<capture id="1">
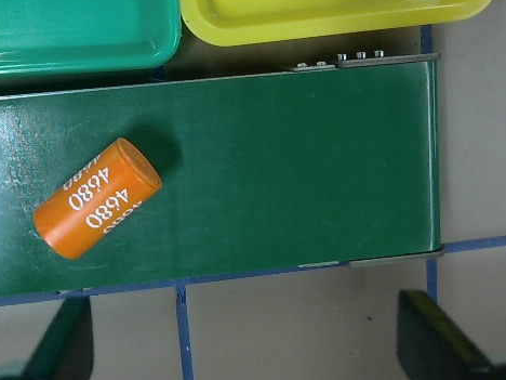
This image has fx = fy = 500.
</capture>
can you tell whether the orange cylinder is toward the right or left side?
left

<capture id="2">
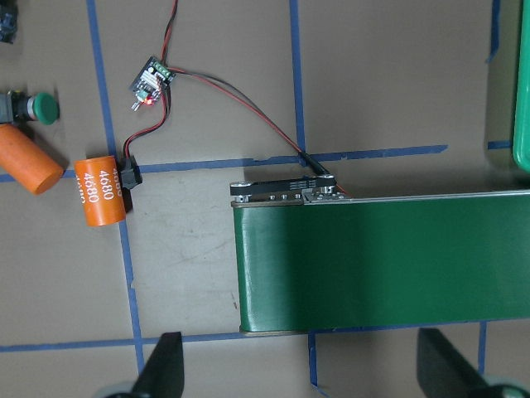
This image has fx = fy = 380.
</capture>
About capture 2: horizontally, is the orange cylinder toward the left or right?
left

